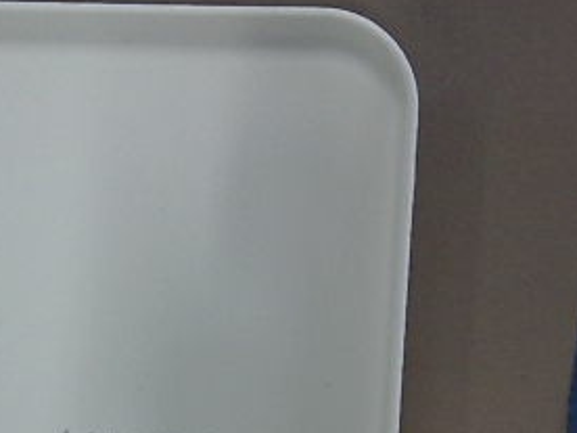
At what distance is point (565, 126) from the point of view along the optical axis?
323 millimetres

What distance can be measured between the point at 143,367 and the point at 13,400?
5.0cm

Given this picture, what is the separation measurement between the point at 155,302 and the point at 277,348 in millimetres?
46

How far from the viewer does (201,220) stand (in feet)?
1.113

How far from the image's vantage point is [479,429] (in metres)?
0.322

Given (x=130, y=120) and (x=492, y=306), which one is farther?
(x=130, y=120)

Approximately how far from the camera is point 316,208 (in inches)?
13.09

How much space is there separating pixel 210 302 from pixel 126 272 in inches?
1.27

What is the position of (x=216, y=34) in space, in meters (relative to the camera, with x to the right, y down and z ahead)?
(-0.025, -0.063, 0.340)

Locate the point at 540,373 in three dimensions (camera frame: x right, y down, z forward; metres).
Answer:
(0.084, 0.052, 0.320)

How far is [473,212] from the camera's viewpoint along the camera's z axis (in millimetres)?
326

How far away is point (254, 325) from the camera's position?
334mm

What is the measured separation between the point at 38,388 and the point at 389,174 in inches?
5.77

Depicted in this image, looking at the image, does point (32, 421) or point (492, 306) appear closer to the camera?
point (492, 306)

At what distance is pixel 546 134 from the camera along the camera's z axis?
0.324 meters

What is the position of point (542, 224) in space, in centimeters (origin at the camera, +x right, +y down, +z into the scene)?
(8.5, 0.3, 32.3)

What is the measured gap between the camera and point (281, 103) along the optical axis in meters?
0.336

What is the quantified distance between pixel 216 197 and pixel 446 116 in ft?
0.275

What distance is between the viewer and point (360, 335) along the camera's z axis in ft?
1.076

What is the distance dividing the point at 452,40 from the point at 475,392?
11.9 cm
